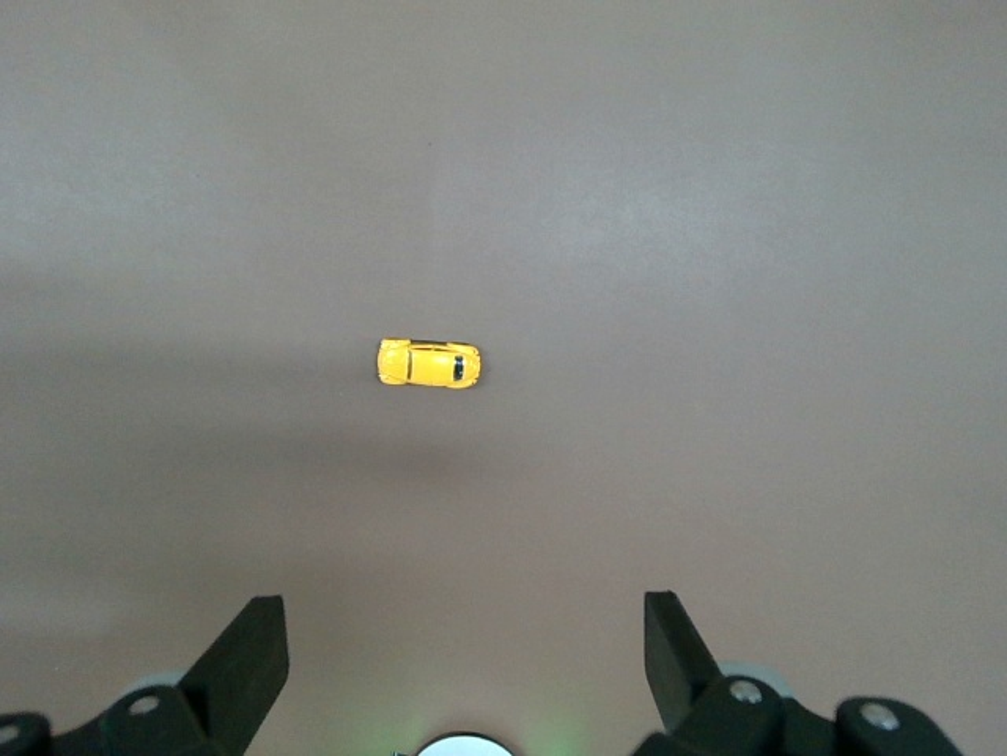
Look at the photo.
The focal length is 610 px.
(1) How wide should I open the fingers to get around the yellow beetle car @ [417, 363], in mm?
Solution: 43 mm
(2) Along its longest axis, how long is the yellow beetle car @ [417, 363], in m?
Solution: 0.104 m
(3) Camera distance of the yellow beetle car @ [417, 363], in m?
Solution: 0.606 m
